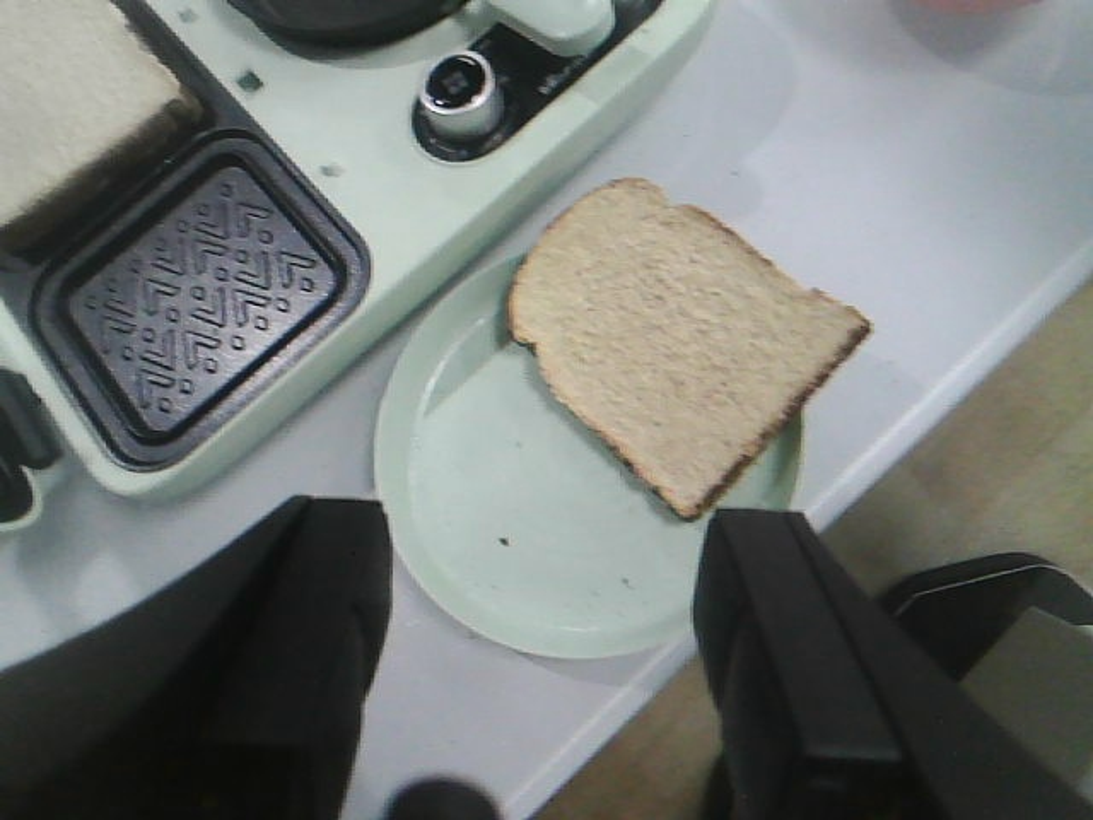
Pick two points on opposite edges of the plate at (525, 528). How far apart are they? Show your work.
Real size ≈ 16.5 cm
Opposite edges: (410, 340), (632, 650)
Apparent size = sqrt((632 - 410)^2 + (650 - 340)^2) = 381 px
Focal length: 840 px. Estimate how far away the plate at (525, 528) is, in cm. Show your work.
Distance from the camera = focal length * real size / apparent size = 840 * 16.5 / 381 = 36.4 cm
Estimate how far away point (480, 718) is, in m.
0.350
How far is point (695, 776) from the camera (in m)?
1.042
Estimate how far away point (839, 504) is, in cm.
35.8
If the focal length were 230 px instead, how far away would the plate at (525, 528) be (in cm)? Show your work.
Distance from the camera = focal length * real size / apparent size = 230 * 16.5 / 381 = 10.0 cm
